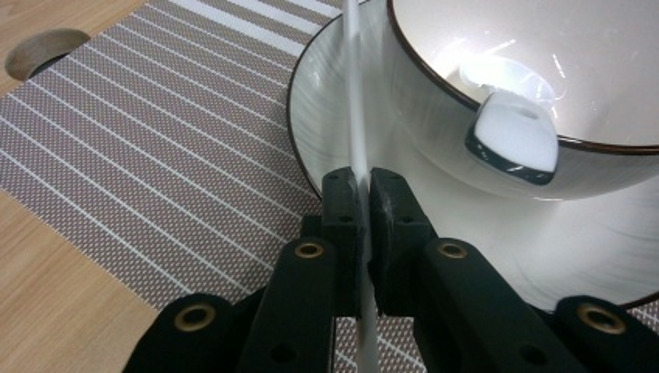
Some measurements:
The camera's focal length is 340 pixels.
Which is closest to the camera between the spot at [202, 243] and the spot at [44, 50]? The spot at [202, 243].
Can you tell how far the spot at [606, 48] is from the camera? 13.6 cm.
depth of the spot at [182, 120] 18.1 cm.
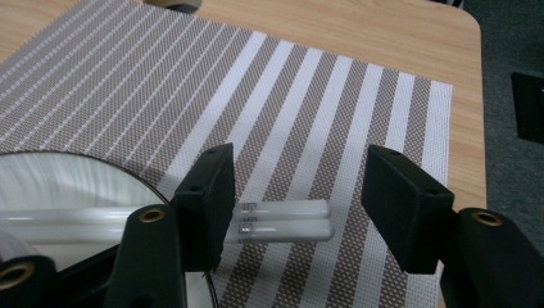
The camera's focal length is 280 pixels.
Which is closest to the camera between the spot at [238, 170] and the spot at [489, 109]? The spot at [238, 170].
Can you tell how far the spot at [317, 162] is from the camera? 16.2 cm.
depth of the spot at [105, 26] 21.7 cm.
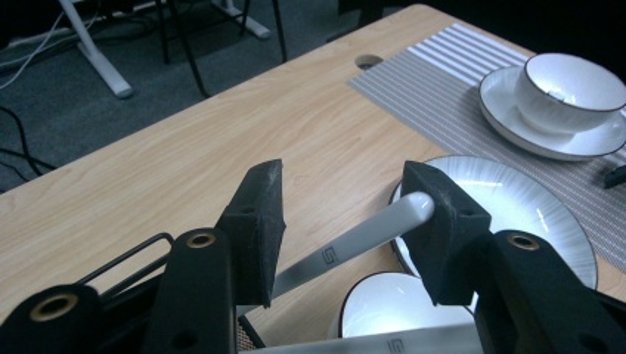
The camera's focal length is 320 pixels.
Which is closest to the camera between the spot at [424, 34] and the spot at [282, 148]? The spot at [282, 148].
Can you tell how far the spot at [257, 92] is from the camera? 46.4 cm.
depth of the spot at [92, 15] 165.3 cm.
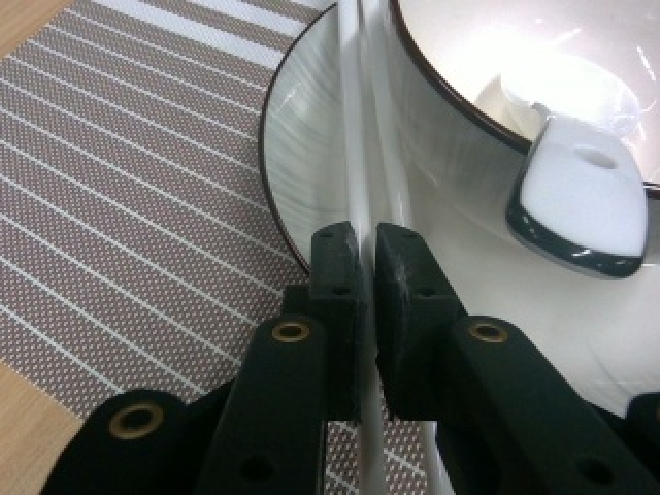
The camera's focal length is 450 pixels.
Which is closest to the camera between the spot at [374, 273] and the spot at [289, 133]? The spot at [374, 273].
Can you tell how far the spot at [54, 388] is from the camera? 13.6 cm.
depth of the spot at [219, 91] 19.3 cm.
